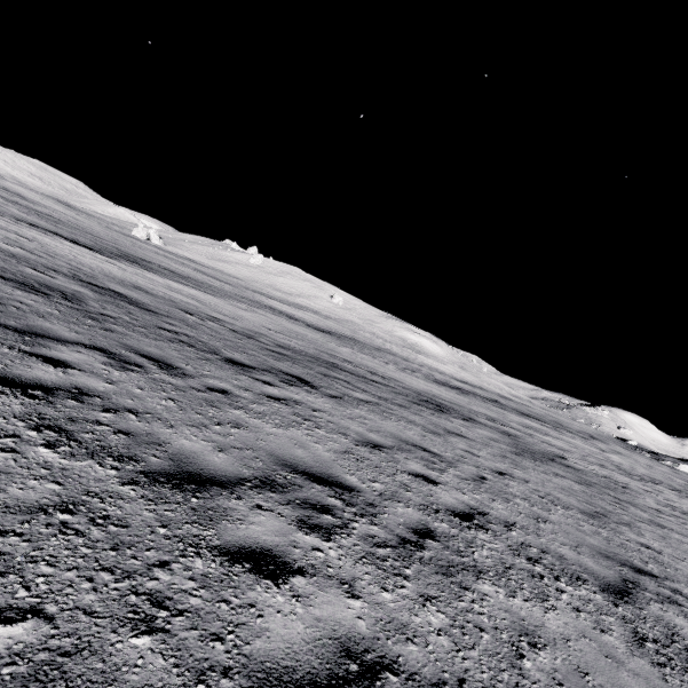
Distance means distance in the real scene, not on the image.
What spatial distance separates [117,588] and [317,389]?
7814 millimetres

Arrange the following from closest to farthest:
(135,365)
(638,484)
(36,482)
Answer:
1. (36,482)
2. (135,365)
3. (638,484)

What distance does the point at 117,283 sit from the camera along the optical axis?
552 inches

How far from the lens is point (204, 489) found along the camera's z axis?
3460mm

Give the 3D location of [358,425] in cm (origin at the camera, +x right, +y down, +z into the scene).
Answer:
(33, 181, 805)

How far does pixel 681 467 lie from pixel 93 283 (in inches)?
3247

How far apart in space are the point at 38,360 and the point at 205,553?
12.6 feet

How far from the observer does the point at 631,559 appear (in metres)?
6.52

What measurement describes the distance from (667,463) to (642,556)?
243 feet

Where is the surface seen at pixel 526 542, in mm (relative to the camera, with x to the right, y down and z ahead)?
(2724, 2969, 5348)

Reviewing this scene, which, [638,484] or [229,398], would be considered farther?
[638,484]

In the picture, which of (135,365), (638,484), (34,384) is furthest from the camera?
(638,484)

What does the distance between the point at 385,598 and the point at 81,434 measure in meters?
3.15

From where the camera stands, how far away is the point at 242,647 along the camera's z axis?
6.81 feet

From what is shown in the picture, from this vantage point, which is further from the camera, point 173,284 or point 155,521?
point 173,284

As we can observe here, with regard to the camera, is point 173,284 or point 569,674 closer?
point 569,674

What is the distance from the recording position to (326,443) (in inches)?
240

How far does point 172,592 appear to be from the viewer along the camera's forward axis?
7.38 ft

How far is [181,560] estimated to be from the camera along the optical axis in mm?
2521

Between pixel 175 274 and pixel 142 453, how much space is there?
31823 millimetres

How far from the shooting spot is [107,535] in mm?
2482

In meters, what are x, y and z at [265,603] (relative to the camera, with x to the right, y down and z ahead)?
(-0.53, 1.75, 2.44)

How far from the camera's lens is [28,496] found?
8.35 feet
